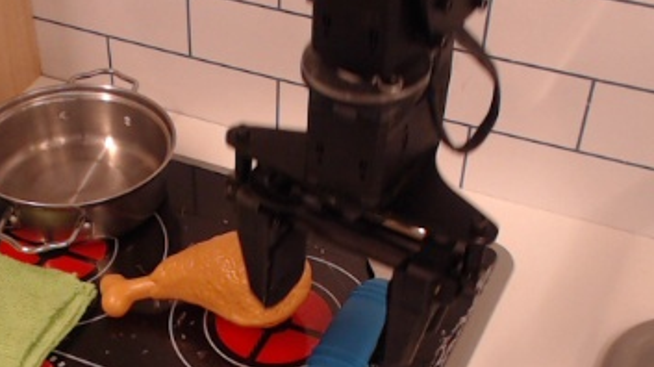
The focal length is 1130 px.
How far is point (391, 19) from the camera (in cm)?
32.1
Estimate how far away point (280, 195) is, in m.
0.403
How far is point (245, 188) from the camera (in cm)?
40.0
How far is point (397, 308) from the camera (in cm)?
38.6
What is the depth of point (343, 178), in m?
0.369
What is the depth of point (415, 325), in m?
0.386
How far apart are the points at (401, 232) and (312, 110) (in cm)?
5.7
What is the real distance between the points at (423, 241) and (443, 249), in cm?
0.7
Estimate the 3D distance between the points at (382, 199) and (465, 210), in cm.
2.8
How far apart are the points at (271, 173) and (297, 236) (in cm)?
3.5
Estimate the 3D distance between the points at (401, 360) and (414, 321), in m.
0.023
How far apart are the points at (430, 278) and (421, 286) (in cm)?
0.5
